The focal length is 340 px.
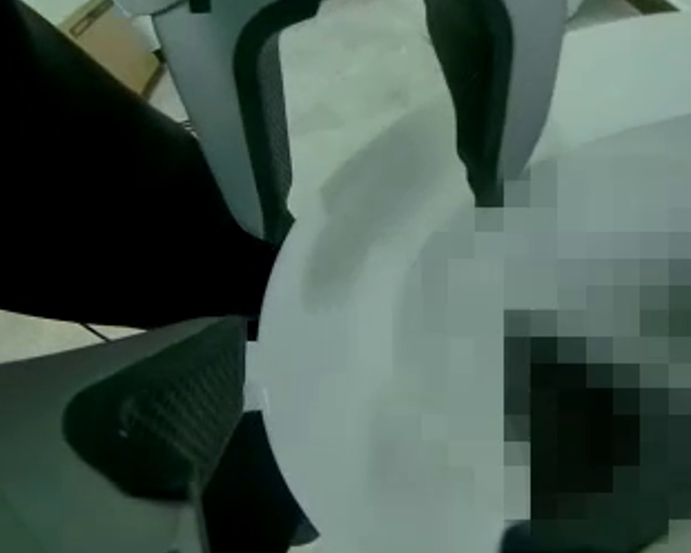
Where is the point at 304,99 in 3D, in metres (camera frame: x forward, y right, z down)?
(0.920, -0.136, -0.522)

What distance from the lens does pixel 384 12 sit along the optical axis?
3.240 feet

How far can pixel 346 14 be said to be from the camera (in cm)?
107.0

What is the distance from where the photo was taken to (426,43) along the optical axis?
2.753 ft

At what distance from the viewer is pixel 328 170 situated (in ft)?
2.542

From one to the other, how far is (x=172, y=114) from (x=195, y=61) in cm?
137.5

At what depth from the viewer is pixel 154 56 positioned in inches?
54.93

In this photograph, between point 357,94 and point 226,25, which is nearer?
point 226,25

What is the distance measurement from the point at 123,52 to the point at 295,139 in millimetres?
1139

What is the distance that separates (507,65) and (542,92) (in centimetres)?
1.8

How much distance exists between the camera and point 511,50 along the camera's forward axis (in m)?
0.086

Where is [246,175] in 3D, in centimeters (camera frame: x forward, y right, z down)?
(11.5, -3.6, -3.4)

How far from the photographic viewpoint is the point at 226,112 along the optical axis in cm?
10.1

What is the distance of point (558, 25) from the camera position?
0.078m

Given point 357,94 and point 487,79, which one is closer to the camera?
point 487,79

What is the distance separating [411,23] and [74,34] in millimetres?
1338

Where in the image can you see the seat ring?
(382, 326)
